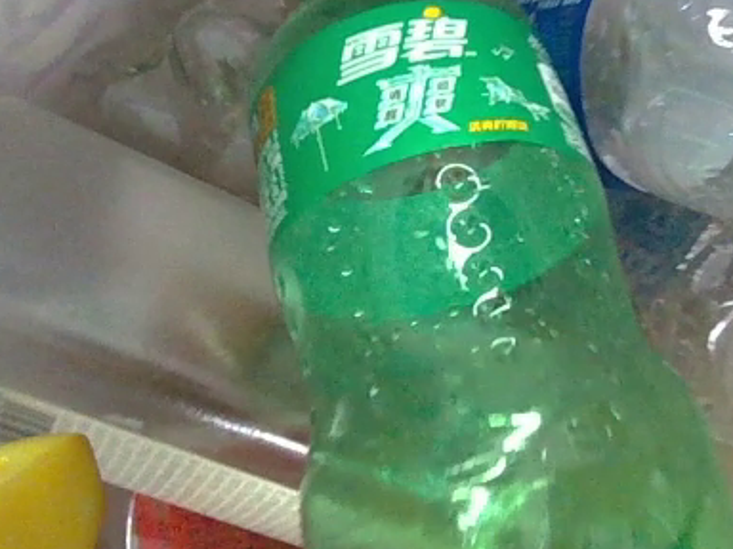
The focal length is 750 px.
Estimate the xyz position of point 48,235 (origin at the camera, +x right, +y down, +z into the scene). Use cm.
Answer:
(-6.2, -0.8, 15.1)

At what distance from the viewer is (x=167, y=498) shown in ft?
0.52

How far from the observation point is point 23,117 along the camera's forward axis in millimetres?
159

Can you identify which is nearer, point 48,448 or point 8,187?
point 48,448

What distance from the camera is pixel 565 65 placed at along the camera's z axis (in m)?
0.14

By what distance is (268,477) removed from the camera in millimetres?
153

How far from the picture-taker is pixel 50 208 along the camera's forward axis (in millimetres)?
154

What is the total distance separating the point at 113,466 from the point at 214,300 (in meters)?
0.04

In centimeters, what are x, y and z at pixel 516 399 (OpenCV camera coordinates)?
(1.8, 1.5, 8.8)

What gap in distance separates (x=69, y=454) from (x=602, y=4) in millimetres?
115

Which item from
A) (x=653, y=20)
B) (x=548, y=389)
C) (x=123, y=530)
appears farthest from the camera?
(x=123, y=530)

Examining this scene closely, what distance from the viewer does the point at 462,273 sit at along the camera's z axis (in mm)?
95

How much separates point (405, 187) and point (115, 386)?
78 mm

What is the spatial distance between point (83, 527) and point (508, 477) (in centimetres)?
5.3

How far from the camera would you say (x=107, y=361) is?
148mm

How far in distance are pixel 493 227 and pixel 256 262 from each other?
0.08 metres

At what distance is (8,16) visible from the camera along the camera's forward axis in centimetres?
15.3

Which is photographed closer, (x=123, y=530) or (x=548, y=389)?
(x=548, y=389)

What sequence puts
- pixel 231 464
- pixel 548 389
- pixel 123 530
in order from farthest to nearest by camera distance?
pixel 123 530 → pixel 231 464 → pixel 548 389

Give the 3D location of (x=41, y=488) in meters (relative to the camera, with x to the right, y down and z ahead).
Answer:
(-0.036, 0.023, 0.087)

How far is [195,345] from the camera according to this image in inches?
6.05

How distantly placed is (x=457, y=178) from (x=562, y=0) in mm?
67

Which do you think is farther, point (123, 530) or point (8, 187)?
point (123, 530)
